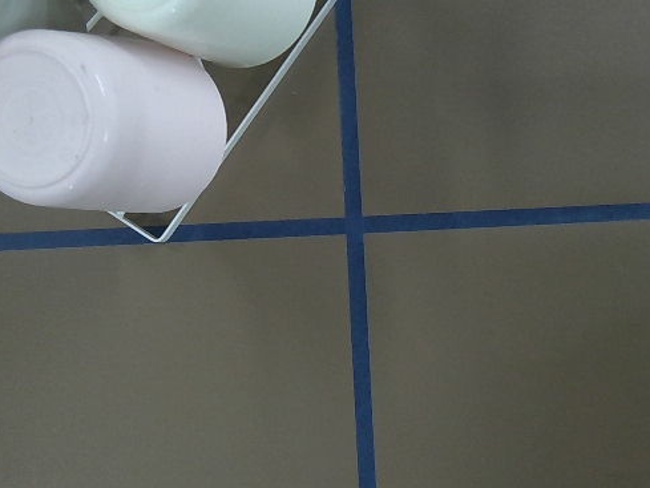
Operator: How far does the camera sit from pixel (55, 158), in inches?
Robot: roughly 7.8 in
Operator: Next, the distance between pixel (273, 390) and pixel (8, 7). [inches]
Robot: roughly 9.3 in
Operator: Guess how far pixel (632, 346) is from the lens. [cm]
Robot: roughly 36.3 cm
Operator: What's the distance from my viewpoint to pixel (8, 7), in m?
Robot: roughly 0.205 m
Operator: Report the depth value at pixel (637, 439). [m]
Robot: roughly 0.362 m
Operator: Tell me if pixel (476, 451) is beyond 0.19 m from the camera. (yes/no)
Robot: yes
